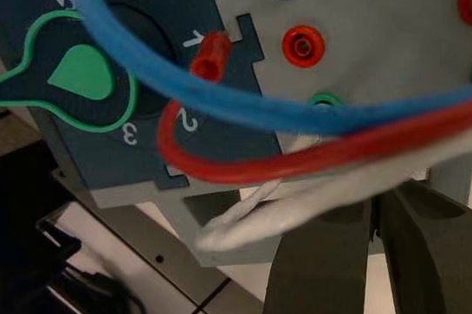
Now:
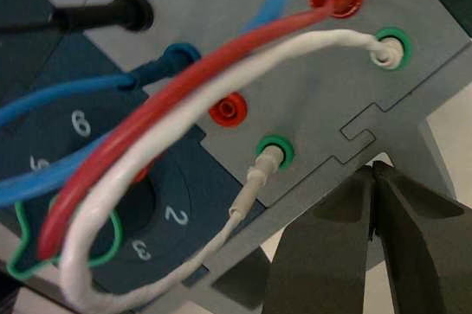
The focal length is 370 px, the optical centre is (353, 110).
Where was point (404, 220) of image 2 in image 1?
on the gripper
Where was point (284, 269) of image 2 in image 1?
on the gripper
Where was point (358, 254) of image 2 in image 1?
on the gripper
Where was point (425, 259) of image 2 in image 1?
on the gripper
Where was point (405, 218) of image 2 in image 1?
on the gripper
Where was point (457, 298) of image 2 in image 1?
on the gripper
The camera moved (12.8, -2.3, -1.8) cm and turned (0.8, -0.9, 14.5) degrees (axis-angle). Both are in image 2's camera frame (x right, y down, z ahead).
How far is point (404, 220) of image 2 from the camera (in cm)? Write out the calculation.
Match in image 1: it moves with the camera, so can't triangulate
Depth ≈ 9.4 cm
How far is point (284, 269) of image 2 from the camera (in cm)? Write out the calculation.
Match in image 1: it moves with the camera, so can't triangulate
Depth ≈ 7.0 cm
